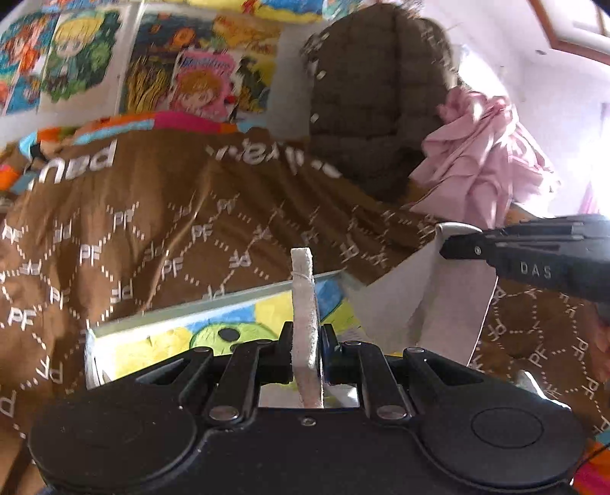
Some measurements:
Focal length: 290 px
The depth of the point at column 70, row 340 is 21.7 centimeters.
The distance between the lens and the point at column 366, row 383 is 7.3 centimeters.
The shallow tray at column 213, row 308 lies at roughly 31.9 centimeters from the camera.
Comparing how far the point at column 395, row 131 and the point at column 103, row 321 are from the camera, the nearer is the point at column 103, row 321.
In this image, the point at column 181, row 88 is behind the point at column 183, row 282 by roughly 39.2 centimeters.
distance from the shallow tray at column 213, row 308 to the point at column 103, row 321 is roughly 14.1 centimeters
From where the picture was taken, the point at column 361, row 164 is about 71.9 centimeters away.
